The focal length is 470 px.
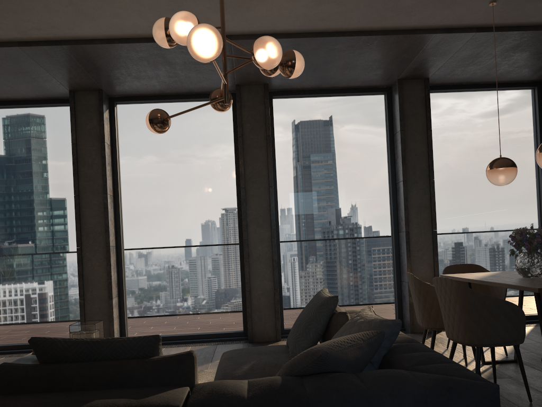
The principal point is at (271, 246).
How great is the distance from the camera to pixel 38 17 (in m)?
3.81

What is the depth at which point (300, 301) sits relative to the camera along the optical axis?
18.9 feet

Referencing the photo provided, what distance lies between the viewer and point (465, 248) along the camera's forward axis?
5.85 meters

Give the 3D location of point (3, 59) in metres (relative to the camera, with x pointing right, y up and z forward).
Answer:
(-2.55, 1.78, 4.45)

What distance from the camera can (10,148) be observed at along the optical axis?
5.62 m

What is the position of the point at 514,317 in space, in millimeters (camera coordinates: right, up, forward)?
(1544, -452, 2967)

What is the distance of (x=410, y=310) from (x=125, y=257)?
3470mm

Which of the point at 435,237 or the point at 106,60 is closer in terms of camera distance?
the point at 106,60

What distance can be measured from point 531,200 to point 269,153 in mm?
3361

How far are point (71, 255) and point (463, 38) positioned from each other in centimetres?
490

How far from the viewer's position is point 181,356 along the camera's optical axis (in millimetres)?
1845

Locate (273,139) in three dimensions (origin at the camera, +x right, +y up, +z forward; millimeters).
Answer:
(29, 1304, 5716)

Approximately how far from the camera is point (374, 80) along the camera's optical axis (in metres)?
5.52

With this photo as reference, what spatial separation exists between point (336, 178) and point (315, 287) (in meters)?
1.37

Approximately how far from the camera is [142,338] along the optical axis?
187 cm

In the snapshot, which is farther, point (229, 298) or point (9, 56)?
point (229, 298)

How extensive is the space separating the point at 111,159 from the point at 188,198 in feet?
3.35

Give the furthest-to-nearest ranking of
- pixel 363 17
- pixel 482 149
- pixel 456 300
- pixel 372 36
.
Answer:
pixel 482 149
pixel 372 36
pixel 363 17
pixel 456 300

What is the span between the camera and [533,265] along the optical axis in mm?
3456

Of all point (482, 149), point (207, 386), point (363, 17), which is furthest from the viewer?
point (482, 149)

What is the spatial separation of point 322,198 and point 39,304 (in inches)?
144

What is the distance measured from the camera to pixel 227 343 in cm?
545

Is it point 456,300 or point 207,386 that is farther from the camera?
point 456,300
